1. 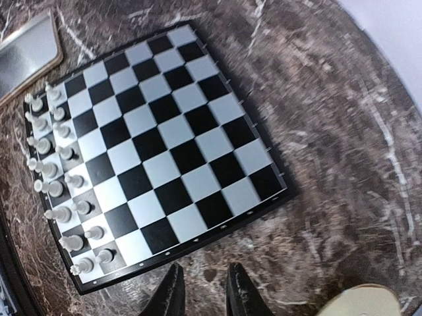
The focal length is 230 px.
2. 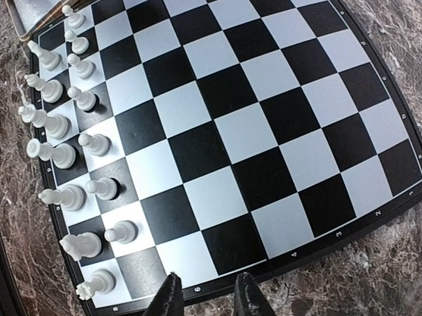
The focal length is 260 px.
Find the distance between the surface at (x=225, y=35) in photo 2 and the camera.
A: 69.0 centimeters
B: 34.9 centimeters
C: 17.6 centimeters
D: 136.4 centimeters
C
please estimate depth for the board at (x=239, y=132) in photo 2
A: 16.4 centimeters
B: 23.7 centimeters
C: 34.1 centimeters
A
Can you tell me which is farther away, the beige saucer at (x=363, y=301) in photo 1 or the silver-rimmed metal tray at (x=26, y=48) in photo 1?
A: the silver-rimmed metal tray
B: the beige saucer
A
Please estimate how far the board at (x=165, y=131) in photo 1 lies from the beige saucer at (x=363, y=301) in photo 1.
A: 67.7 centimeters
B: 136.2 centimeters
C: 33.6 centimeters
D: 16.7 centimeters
C
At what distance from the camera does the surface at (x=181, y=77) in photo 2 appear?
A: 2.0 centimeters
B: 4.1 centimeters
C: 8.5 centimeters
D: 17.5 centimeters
D
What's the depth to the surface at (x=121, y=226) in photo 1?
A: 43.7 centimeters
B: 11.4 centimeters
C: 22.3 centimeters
C
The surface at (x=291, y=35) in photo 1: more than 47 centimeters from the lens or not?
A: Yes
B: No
B
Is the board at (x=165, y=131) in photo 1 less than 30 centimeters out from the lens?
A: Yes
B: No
A
